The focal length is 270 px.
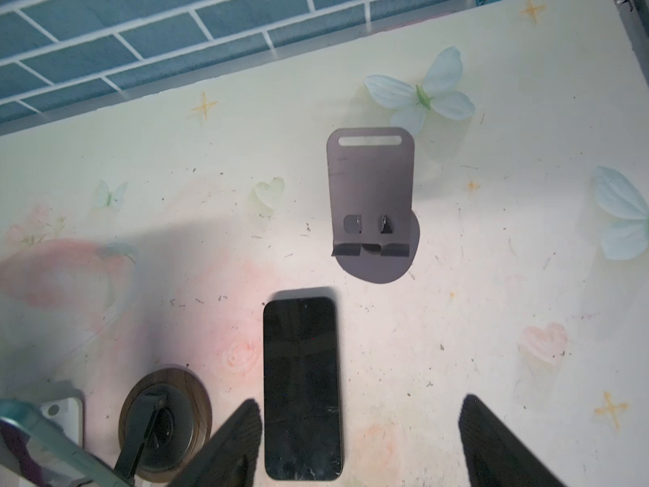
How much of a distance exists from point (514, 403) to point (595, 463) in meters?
0.07

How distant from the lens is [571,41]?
0.27 m

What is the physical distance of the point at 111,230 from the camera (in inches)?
13.58

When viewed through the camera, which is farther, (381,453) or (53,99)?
(53,99)

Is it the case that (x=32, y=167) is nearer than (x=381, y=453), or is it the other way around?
(x=381, y=453)

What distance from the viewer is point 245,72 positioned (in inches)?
13.78

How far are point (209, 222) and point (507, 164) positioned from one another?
31.9 cm

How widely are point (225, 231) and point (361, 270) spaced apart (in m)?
0.15

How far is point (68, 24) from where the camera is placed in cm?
33.5

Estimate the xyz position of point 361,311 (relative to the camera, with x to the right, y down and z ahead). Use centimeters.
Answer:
(3.7, 6.2, 26.2)

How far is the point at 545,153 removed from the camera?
252 millimetres

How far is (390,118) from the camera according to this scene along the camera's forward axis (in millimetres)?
297

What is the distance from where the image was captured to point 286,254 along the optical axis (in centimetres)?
29.1

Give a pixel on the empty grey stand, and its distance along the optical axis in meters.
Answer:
(371, 190), 0.196 meters

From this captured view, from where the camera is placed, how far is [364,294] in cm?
26.4

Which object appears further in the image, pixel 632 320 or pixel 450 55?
pixel 450 55

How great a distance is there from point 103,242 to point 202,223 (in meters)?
0.12

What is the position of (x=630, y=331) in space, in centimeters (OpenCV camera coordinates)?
(26.5, 7.1, 20.8)
